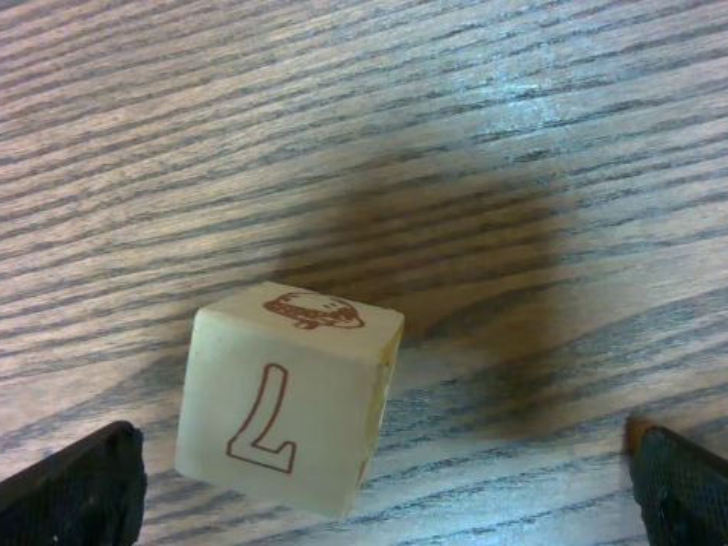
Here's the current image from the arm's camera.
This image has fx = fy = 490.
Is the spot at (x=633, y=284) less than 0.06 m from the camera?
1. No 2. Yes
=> 1
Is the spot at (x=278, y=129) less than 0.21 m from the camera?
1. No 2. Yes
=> 2
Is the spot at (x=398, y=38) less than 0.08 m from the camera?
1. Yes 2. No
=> 2
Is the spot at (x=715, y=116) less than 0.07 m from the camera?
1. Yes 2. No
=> 2
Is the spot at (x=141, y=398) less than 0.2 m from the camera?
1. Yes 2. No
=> 1
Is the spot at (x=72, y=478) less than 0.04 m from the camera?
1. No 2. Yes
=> 1
